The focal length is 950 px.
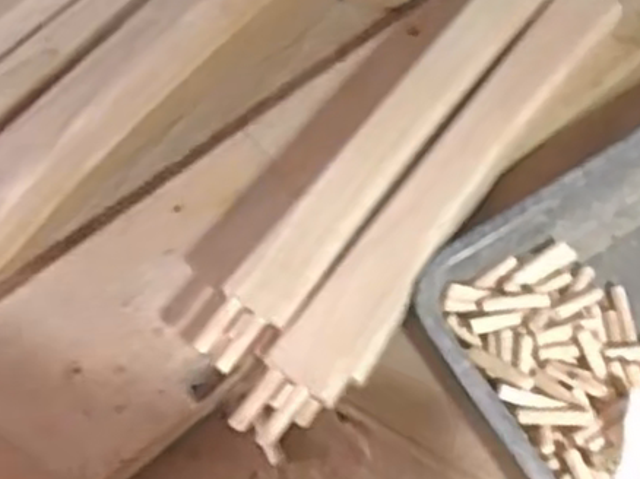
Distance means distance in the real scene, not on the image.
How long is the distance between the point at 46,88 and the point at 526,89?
0.359 m

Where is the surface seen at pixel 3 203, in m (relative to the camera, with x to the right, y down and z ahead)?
(-0.211, -0.025, 0.691)

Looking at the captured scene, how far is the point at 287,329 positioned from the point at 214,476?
0.410 ft

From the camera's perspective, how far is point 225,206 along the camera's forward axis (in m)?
0.714

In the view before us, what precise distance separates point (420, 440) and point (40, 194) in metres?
0.320

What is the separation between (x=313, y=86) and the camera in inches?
29.34

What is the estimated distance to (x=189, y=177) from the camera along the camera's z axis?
0.729 meters

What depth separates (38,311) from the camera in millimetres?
691

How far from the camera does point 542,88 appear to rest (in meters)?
0.676

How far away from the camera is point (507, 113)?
2.187 ft

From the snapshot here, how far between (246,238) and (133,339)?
10.1 centimetres

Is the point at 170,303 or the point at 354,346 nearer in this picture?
the point at 354,346

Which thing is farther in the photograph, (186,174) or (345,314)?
(186,174)

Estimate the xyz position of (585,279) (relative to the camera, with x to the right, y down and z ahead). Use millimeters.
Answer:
(193, 30, 675)

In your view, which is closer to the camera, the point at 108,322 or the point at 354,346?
the point at 354,346

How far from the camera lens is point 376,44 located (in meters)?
0.755

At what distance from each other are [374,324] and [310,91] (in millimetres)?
212

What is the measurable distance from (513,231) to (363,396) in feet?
0.513

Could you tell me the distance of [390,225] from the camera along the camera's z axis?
63.6cm

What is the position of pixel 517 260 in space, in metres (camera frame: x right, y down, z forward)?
(0.143, 0.015, 0.676)

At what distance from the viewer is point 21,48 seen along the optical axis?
77.6cm
